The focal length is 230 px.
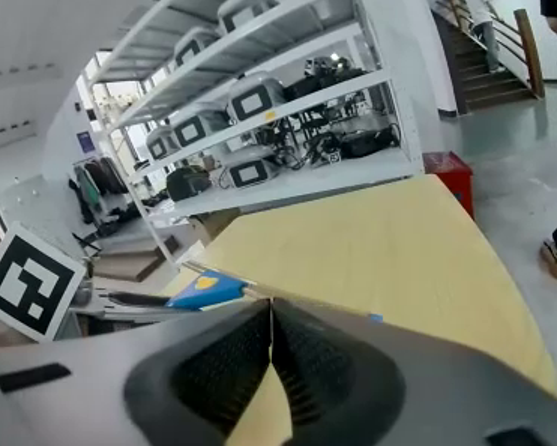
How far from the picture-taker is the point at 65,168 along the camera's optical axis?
3.272 metres

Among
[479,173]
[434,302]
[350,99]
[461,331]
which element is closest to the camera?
[461,331]

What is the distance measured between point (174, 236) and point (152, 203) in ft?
8.809

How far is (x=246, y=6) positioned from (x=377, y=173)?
3.451ft

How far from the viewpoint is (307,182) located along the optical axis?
117.7 centimetres

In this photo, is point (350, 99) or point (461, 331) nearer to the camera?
point (461, 331)

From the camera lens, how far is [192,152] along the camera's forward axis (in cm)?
125.5

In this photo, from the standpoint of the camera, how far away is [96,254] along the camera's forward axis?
11.673ft

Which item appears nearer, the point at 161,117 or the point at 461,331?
the point at 461,331

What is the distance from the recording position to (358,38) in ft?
14.741

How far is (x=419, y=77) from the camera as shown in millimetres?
996

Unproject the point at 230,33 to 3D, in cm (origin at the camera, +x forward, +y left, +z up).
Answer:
(82.2, 22.3, 86.6)

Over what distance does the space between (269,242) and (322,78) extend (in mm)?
901

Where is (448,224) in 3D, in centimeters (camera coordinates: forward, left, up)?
(31.6, -26.8, -0.9)

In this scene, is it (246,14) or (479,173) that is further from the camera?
(479,173)

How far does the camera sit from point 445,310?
0.210 meters

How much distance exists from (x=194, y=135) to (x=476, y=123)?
3211mm

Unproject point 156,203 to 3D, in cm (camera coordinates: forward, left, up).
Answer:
(489.4, 282.3, 39.9)

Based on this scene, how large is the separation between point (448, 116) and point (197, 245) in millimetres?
3712

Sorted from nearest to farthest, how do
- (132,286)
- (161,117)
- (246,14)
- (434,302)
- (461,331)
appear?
1. (461,331)
2. (434,302)
3. (246,14)
4. (161,117)
5. (132,286)

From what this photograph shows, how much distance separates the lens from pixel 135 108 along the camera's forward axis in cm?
122.4

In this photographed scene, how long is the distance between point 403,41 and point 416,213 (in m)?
1.199

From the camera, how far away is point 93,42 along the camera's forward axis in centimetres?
162.2
